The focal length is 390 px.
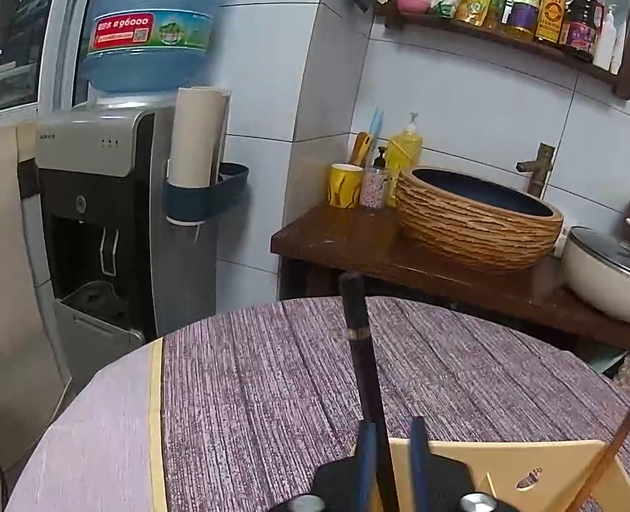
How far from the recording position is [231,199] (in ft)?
2.337

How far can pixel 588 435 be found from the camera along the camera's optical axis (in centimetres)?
33.1

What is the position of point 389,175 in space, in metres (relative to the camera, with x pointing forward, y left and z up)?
(0.979, -0.184, 0.209)

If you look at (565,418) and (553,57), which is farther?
(553,57)

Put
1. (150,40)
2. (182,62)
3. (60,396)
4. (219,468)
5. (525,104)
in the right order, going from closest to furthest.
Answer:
(219,468)
(150,40)
(182,62)
(60,396)
(525,104)

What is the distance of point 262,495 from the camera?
0.861 ft

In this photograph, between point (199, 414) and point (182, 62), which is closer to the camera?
point (199, 414)

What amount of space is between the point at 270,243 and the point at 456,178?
50.1cm

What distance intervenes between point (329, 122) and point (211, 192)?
404mm

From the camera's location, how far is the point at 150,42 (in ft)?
1.847

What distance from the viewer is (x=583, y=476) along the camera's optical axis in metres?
0.148

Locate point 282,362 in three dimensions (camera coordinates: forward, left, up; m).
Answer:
(0.417, 0.037, -0.114)

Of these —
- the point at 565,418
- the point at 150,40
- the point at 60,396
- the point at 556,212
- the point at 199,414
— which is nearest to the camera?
the point at 199,414

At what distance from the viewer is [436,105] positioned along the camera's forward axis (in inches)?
39.19

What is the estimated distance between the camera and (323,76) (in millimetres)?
799

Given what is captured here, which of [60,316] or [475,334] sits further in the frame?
[60,316]

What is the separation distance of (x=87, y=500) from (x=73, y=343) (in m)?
0.671

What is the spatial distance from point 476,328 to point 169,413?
42.3 cm

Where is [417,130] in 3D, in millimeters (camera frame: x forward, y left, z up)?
(1033, -271, 359)

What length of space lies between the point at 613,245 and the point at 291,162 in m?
0.706

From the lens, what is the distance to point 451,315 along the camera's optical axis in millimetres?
550

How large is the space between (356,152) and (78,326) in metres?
0.818

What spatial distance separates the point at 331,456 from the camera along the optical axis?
0.304 metres
